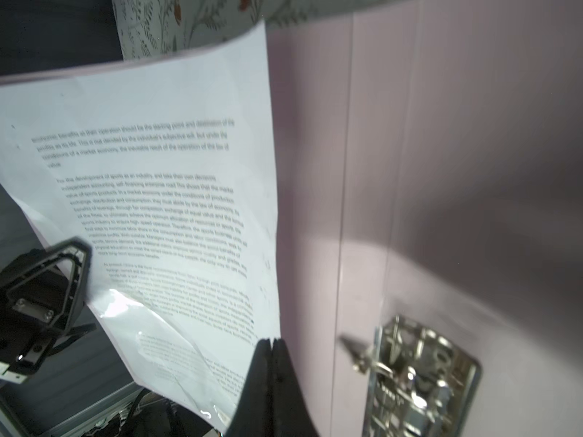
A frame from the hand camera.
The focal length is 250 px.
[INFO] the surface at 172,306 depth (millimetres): 199
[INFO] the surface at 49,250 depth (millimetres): 180
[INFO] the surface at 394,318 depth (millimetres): 108
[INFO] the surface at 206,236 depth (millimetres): 153
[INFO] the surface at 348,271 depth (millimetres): 120
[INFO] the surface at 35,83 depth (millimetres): 121
